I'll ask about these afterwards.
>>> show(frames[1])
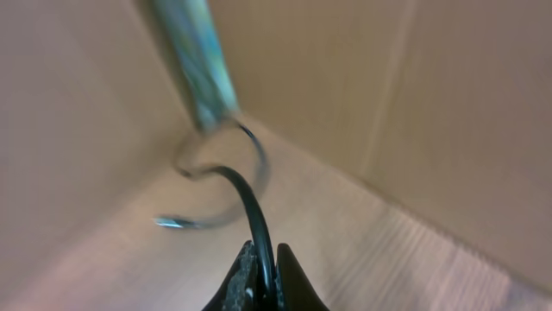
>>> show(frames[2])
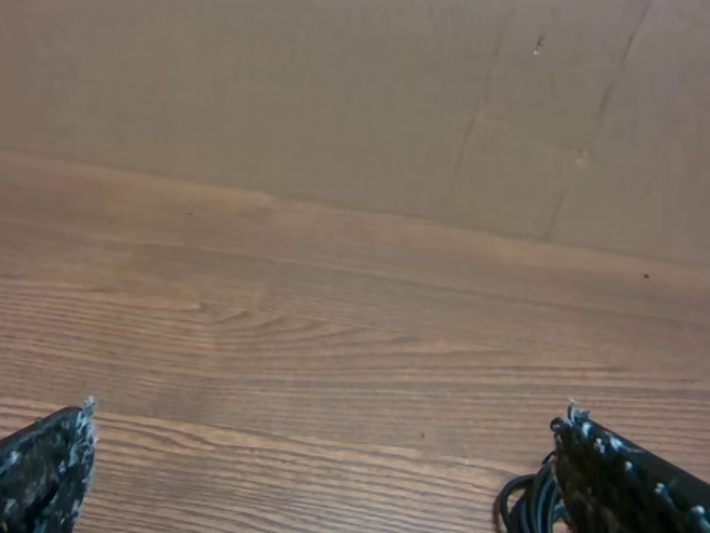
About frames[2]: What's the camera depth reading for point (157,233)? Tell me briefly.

Depth: 474 mm.

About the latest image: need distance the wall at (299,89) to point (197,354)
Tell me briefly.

Estimated: 349 mm.

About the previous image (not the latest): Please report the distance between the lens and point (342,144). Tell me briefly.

It's roughly 298 mm from the lens.

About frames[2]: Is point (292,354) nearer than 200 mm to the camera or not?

No.

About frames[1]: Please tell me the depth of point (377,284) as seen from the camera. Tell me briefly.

It's 263 mm away.

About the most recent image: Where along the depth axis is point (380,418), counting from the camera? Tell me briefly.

Its depth is about 325 mm.

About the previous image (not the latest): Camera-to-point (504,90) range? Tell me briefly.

It's roughly 155 mm from the lens.

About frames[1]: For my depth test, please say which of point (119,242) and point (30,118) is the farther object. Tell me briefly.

Farther: point (119,242)

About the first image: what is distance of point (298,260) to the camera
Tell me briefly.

Its depth is about 285 mm.

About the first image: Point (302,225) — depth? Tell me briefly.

Roughly 307 mm.

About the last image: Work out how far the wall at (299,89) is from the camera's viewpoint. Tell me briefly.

Maybe 558 mm.

